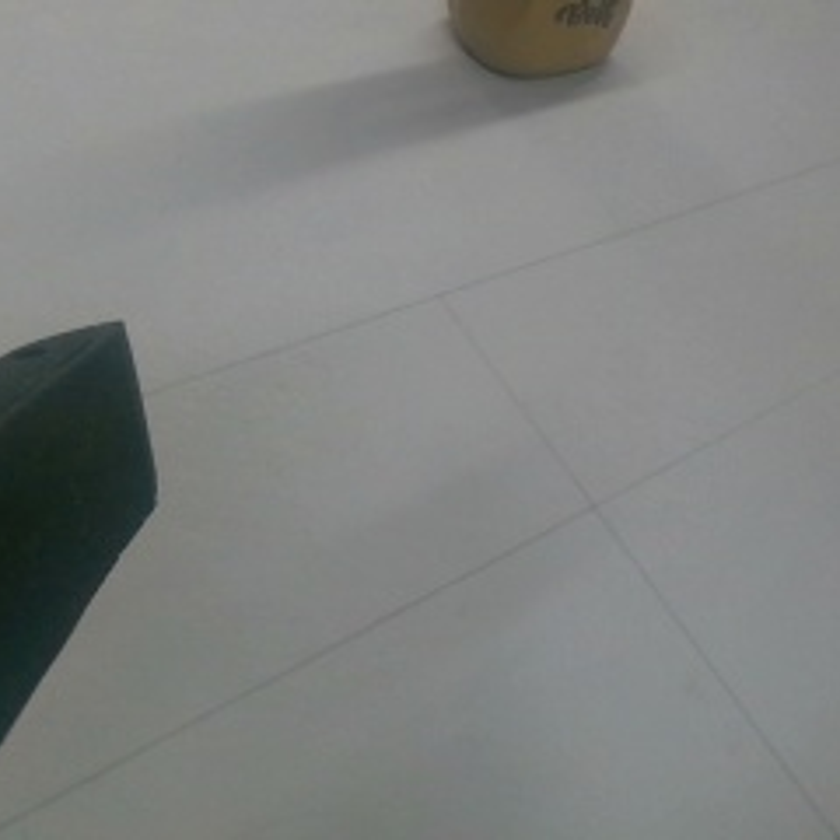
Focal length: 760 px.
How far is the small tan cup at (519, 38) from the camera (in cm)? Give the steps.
Actual size: about 7.5 cm
Edges: (456, 38), (617, 38)
Apparent size = 617 - 456 = 161 px
Depth = focal length * actual size / apparent size = 760 * 7.5 / 161 = 35.4 cm
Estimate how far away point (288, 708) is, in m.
0.183
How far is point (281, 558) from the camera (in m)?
0.204
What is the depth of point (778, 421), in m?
0.265
